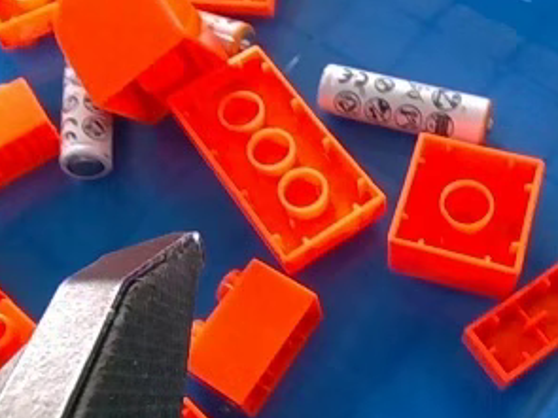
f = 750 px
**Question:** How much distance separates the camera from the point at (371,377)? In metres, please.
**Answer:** 0.172 m

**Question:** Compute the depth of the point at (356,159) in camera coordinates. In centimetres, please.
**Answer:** 19.8 cm

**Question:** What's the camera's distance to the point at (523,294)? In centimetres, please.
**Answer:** 16.7 cm

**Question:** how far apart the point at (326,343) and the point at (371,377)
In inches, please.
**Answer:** 0.5 in

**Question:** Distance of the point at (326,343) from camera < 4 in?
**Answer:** no

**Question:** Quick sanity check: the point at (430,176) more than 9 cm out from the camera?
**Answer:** yes

